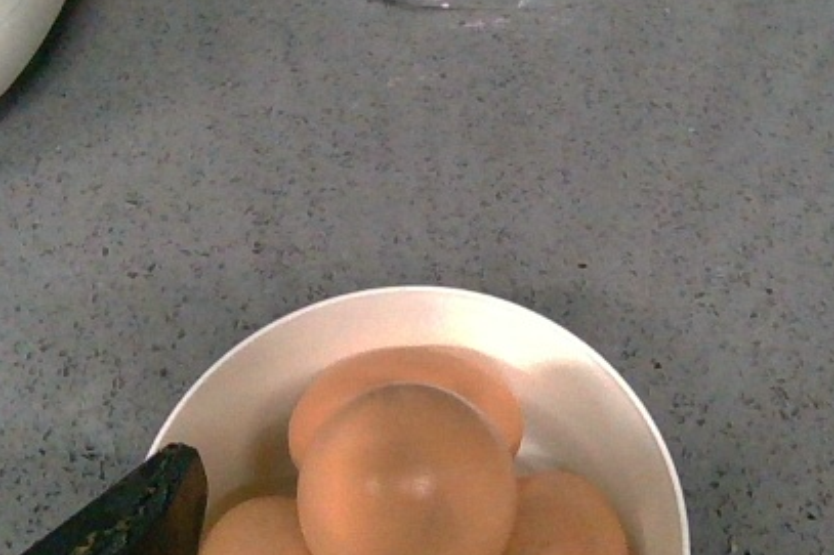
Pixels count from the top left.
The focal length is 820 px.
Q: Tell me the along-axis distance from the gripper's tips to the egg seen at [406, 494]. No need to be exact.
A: ~3 cm.
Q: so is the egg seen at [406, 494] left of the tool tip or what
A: Yes.
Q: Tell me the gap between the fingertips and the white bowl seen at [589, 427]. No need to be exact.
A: ~10 cm.
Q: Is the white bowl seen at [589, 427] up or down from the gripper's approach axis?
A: Down.
